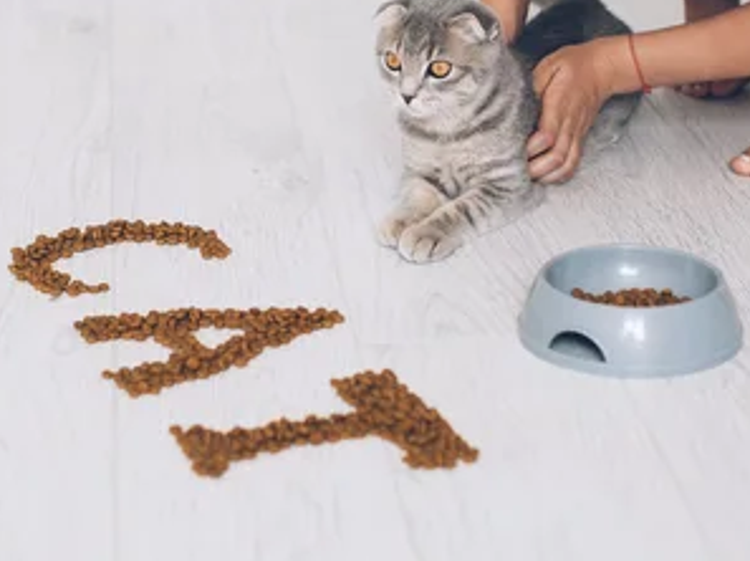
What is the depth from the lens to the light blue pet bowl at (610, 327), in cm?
145.4
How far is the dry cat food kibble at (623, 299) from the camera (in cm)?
154.4
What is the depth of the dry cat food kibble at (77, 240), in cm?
170.2
